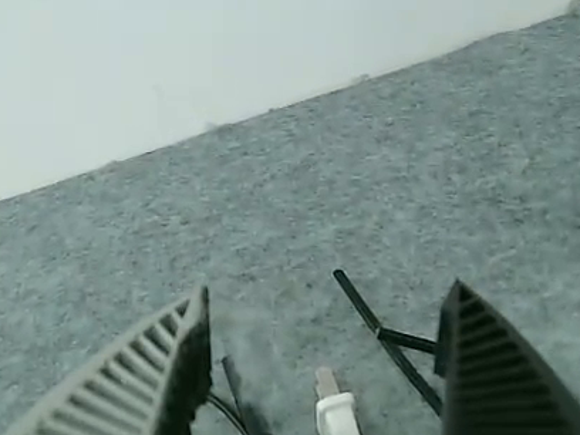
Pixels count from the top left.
Estimate the distance that separates the surface at (484,172) and the surface at (373,154). I need it in centimetres. Looks like 6.7 centimeters.
Estimate depth: the surface at (191,60). I need it in centimetres. 42.1 centimeters, roughly.
What's the distance from my viewpoint to the surface at (373,154), in centimetres? 39.2 centimeters.
